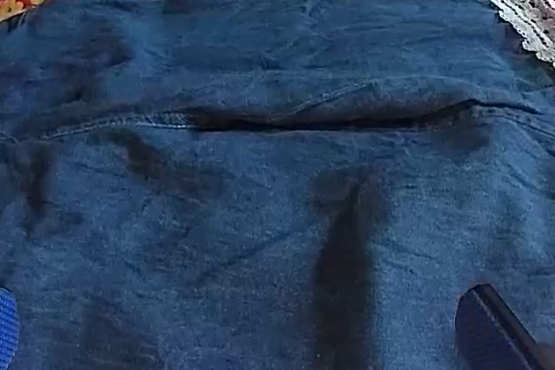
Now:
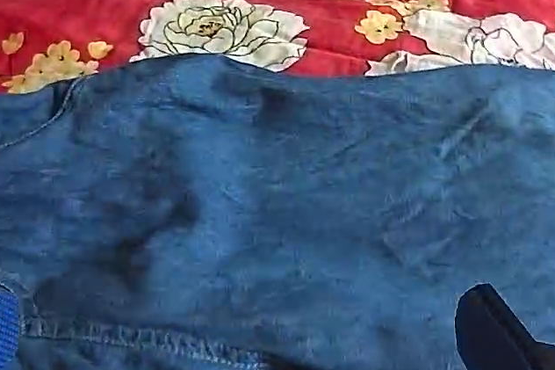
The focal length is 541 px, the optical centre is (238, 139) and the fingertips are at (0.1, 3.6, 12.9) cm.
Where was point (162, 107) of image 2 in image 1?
[94, 7]
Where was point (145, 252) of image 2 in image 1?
[93, 81]
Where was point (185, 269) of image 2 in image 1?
[124, 81]
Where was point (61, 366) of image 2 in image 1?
[38, 152]
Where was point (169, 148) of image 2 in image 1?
[102, 27]
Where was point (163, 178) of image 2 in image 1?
[101, 43]
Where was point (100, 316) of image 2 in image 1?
[65, 122]
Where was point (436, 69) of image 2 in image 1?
out of view
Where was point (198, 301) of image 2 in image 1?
[135, 91]
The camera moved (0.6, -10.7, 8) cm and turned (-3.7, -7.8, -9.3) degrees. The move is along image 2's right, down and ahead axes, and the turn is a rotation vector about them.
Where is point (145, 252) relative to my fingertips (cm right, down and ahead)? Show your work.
Same point in image 1: (93, 81)
Lens distortion: small
Without the rotation = (93, 81) rotated by (3.7, 7.8, 9.3) degrees = (182, 31)
Parallax in y = 31 - 252 = -221 px
Pixels from centre = 31 - 139 = -108 px
Depth = (focal length * move down - pixels from centre * move ahead) / parallax = (541 * (-10.7) - (-108) * 8) / (-221) = (-5788.7 - (-864)) / (-221) = -4924.7 / (-221) = 22.3 cm
Right of the camera ~ -3.9 cm
Down from the camera ~ 4.8 cm
From the fingertips = (right, down, depth) - fingertips = (-3.9, 4.8, 22.3) - (0.1, 3.6, 12.9) = (-4.0, 1.2, 9.4) cm
Between the fingers? no
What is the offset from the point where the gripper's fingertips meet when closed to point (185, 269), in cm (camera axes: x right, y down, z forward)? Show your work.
Same point in image 1: (124, 81)
Lens distortion: small
Without the rotation = (124, 81) rotated by (3.7, 7.8, 9.3) degrees = (212, 35)
Parallax in y = 35 - 269 = -234 px
Pixels from centre = 35 - 139 = -104 px
Depth = (focal length * move down - pixels from centre * move ahead) / parallax = (541 * (-10.7) - (-104) * 8) / (-234) = (-5788.7 - (-832)) / (-234) = -4956.7 / (-234) = 21.2 cm
Right of the camera = (x - centre x) * depth / focal length = (185 - 238) * 21.2 / 541 = -2.1 cm
Down from the camera = (y - centre y) * depth / focal length = (269 - 139) * 21.2 / 541 = 5.1 cm
From the fingertips = (right, down, depth) - fingertips = (-2.1, 5.1, 21.2) - (0.1, 3.6, 12.9) = (-2.2, 1.5, 8.3) cm
Between the fingers? no
